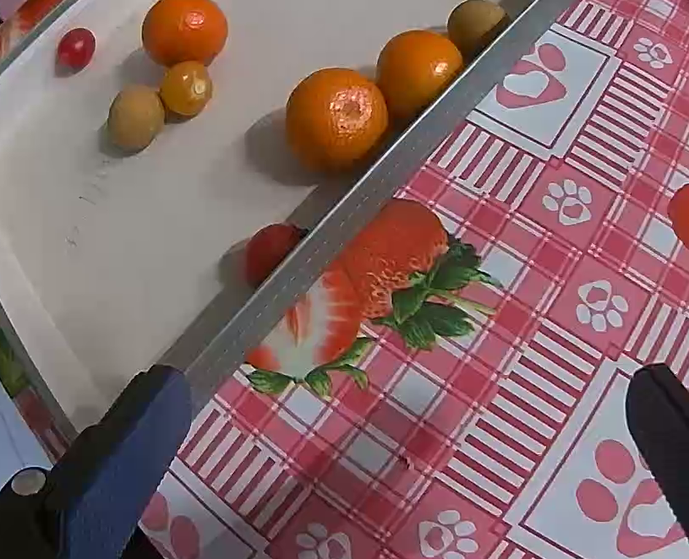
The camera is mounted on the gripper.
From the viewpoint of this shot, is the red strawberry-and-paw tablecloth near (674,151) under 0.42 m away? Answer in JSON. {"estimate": true}
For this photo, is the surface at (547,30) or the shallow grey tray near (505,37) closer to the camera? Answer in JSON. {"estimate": "shallow grey tray near (505,37)"}
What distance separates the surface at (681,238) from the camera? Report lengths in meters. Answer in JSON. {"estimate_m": 0.166}
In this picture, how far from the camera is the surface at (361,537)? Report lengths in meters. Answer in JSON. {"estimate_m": 0.158}
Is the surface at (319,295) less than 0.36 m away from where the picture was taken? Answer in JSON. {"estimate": true}
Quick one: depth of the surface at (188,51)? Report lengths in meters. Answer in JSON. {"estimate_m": 0.205}
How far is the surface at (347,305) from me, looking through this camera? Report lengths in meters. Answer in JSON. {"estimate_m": 0.185}
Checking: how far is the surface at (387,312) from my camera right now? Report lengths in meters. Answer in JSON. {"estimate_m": 0.181}
